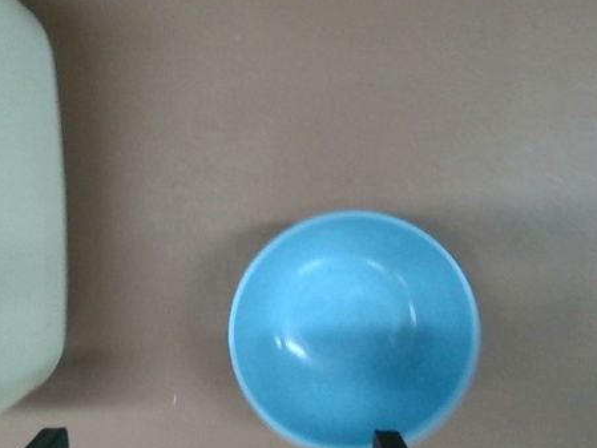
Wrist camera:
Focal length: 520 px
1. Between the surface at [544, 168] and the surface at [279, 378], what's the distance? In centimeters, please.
20.9 centimeters
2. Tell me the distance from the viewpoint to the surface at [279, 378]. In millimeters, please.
300 millimeters
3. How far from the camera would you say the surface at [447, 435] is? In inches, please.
13.2 inches
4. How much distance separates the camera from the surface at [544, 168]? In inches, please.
13.3 inches
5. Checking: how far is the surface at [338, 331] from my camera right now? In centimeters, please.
31.5 centimeters
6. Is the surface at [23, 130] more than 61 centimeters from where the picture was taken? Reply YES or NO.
NO
